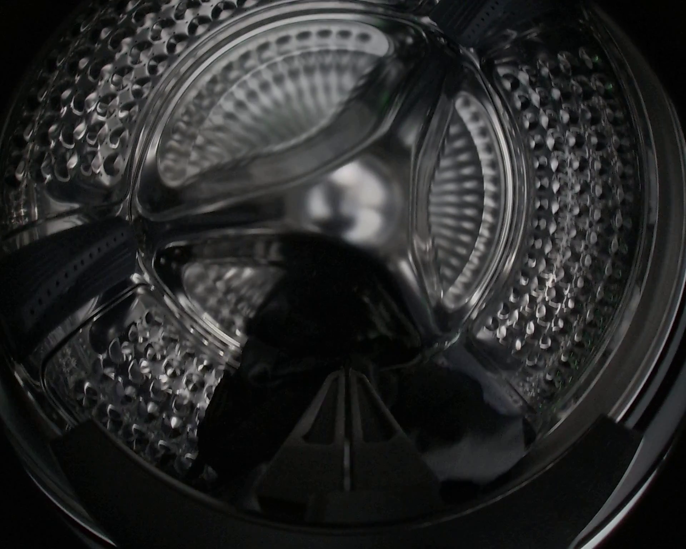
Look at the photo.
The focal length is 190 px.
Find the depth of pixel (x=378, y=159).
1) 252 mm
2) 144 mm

2) 144 mm

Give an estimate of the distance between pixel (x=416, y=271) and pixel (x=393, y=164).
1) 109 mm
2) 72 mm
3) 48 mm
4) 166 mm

1) 109 mm

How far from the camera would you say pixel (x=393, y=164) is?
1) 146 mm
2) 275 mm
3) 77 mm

1) 146 mm

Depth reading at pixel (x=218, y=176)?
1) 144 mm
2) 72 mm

1) 144 mm

